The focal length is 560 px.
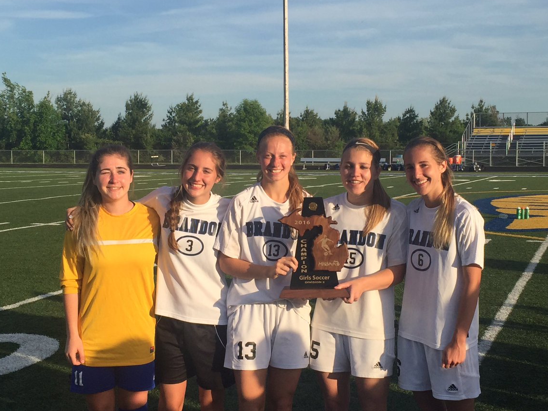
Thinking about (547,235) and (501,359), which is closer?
(501,359)

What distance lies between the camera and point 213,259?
270 centimetres

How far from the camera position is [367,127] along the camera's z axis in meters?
62.8

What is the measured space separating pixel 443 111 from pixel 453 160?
2096cm

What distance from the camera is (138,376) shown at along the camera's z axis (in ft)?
8.46

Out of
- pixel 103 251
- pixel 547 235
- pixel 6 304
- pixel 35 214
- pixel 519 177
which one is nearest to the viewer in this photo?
pixel 103 251

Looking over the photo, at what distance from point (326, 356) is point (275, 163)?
0.91 meters

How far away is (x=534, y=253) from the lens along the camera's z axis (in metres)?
8.14

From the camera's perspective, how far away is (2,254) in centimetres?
829

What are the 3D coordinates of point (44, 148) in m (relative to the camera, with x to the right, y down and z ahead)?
(-24.63, -6.16, 60.70)

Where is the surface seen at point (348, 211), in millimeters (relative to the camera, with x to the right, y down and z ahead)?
(352, 30, 2644)

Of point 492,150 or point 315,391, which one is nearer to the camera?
point 315,391

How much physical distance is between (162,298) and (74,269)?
427 mm

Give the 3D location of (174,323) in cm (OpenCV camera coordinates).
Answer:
(-47, 56, 269)

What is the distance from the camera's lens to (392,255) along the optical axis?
8.56 ft

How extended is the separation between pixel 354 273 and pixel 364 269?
54 mm

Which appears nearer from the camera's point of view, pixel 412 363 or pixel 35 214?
pixel 412 363

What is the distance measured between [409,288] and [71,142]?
222ft

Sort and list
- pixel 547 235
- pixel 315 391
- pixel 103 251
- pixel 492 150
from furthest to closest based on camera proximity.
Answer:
pixel 492 150 → pixel 547 235 → pixel 315 391 → pixel 103 251

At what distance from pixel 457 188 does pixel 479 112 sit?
150ft

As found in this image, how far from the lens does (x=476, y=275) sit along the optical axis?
2399 mm

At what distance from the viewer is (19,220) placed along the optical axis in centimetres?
1206

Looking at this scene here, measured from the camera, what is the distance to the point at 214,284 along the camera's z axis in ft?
8.84
